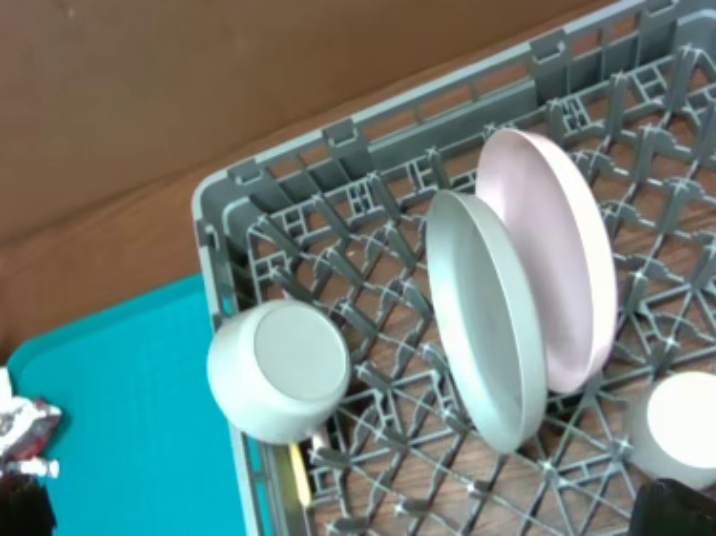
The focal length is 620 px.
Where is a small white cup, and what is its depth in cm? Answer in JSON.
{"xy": [279, 351], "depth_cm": 47.6}
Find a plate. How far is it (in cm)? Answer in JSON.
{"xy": [487, 317], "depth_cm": 44.9}
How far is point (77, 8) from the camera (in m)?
0.510
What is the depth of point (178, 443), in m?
0.604
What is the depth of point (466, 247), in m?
0.459
